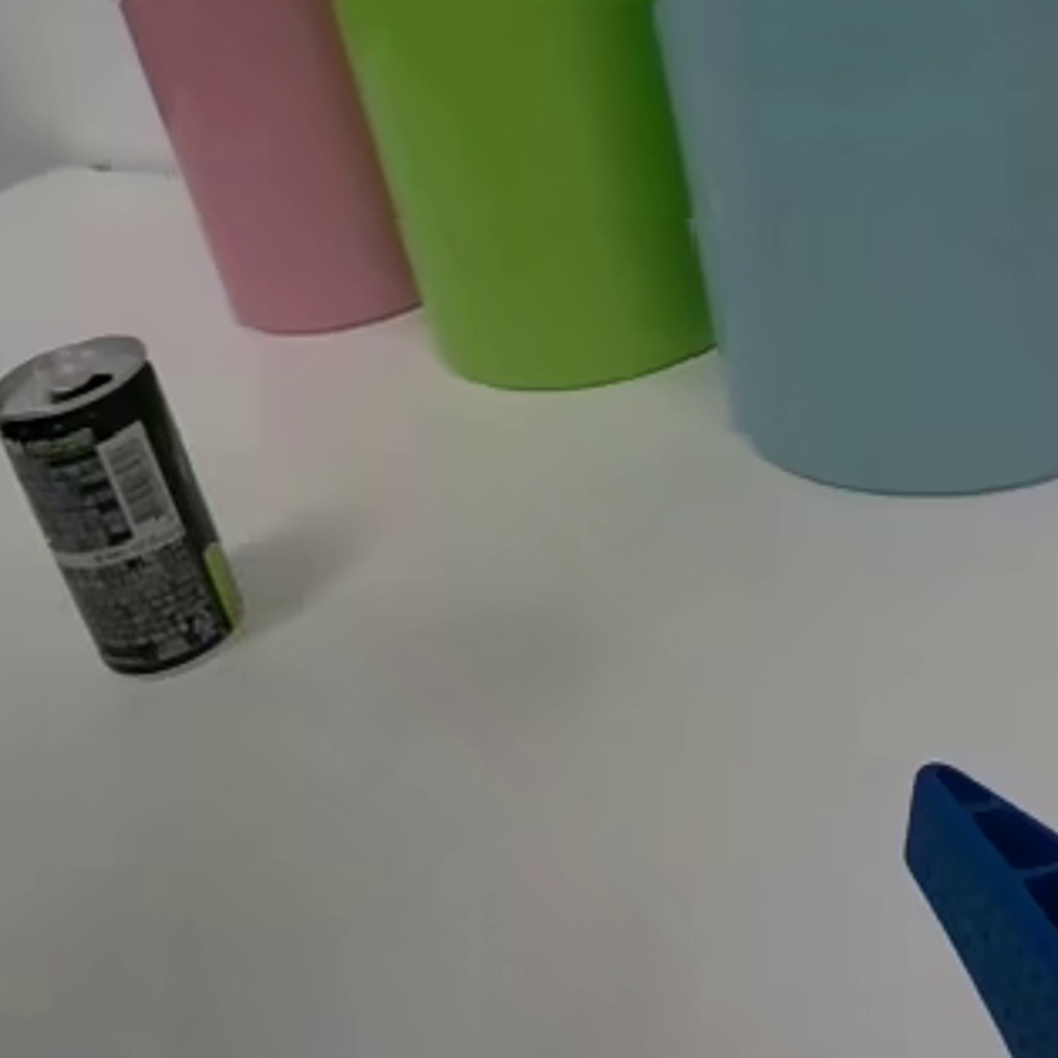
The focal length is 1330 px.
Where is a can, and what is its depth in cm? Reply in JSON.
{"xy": [122, 510], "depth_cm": 41.2}
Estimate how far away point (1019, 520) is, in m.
0.399
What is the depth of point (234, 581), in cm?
46.1
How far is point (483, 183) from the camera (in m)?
0.511
